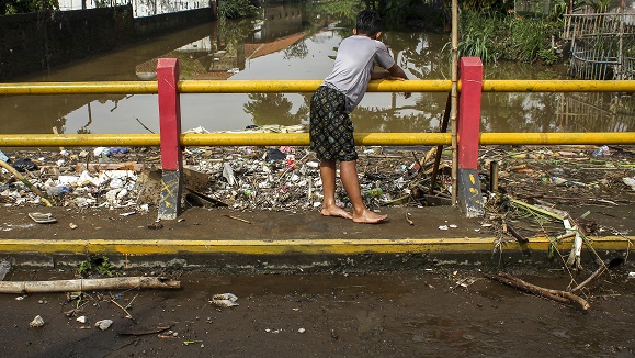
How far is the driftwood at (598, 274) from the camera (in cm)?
372.3
